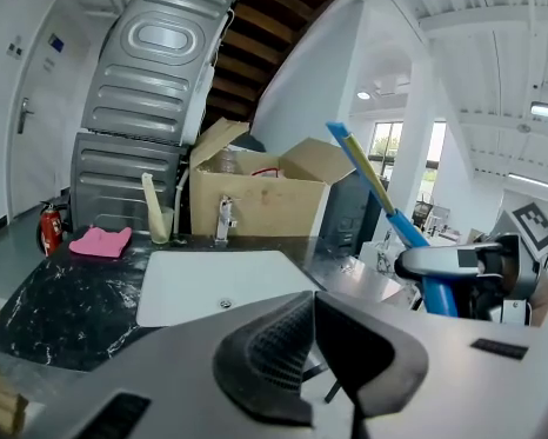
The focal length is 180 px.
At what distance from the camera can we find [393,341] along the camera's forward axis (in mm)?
46

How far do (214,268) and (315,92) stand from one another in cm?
135.4

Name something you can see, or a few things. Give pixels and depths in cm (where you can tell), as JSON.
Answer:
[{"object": "countertop", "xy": [61, 301]}, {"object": "squeegee", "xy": [398, 223], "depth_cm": 16.1}]

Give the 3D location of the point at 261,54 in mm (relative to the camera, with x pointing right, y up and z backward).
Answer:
(-195, 1596, -1352)

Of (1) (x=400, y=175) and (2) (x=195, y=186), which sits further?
(1) (x=400, y=175)

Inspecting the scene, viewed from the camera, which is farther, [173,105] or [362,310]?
[173,105]

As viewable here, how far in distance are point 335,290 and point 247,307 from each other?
1.459ft

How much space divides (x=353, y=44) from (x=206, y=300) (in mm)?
1572

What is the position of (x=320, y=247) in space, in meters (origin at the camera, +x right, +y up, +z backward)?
(0.201, -0.127, -0.759)

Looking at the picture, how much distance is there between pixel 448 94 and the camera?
4.085 ft

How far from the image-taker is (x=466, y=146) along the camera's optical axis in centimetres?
211.0

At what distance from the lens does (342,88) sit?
2.930 feet

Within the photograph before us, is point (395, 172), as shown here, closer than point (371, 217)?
Yes

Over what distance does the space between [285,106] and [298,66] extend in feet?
1.49

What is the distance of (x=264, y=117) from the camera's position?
6.563ft

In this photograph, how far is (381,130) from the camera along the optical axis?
4.78 metres

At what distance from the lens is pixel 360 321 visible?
63 millimetres

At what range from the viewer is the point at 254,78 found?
1625mm
